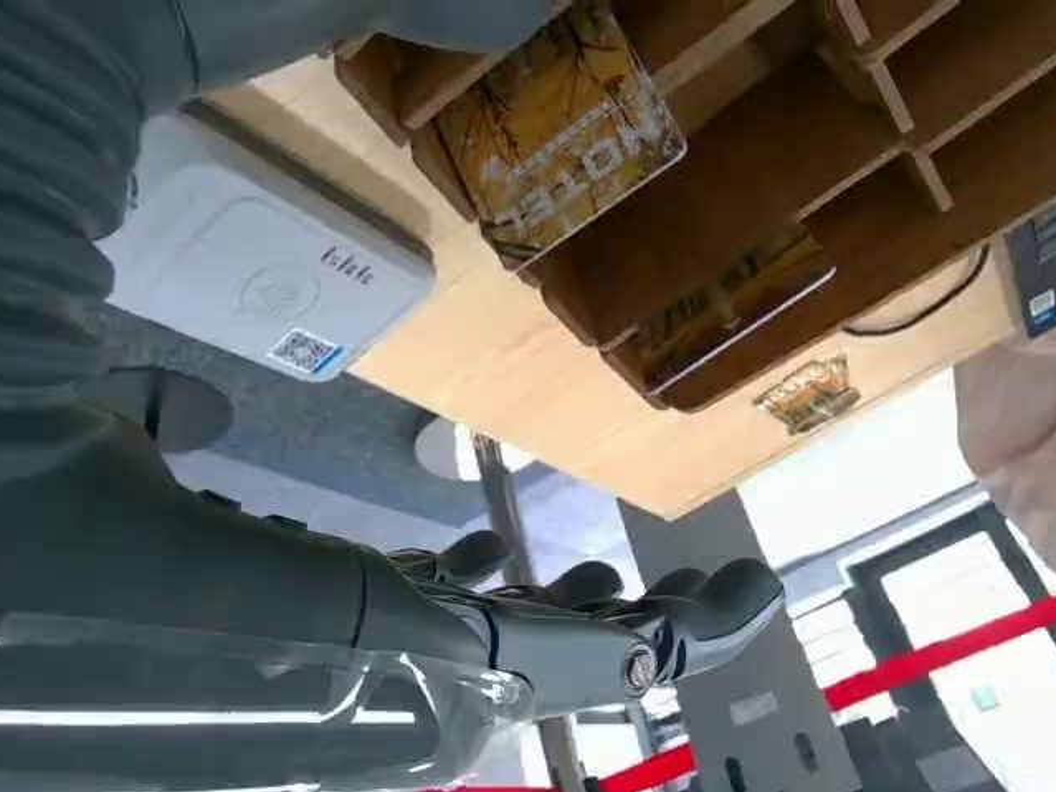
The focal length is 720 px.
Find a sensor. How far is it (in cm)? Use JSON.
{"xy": [268, 270], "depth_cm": 27.5}
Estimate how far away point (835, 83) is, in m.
0.202
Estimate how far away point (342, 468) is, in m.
1.692
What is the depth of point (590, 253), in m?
0.234
